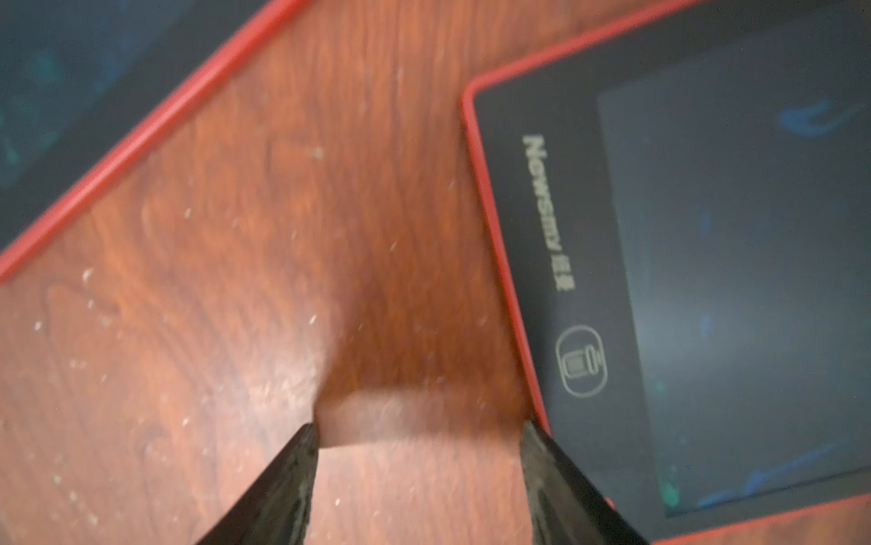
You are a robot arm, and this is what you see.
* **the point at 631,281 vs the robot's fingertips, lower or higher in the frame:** higher
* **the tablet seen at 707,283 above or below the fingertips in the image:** above
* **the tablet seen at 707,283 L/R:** right
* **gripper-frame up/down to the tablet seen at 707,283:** up by 0.047 m
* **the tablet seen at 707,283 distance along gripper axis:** 0.012 m
